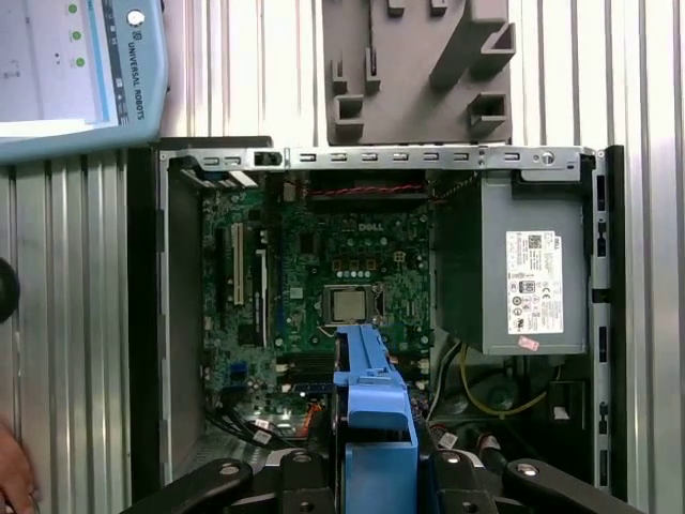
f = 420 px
In this picture, how far from the camera is point column 93, row 138? Give it in inches.
roughly 17 in

Depth of point column 550, row 413 from the viewer? Give it in inches.
roughly 13 in

Check which of point column 290, row 322 and point column 571, row 377 is farther from the camera.
point column 290, row 322

Is point column 643, row 373 more distant from the camera than 40 in? Reply YES or NO.
NO

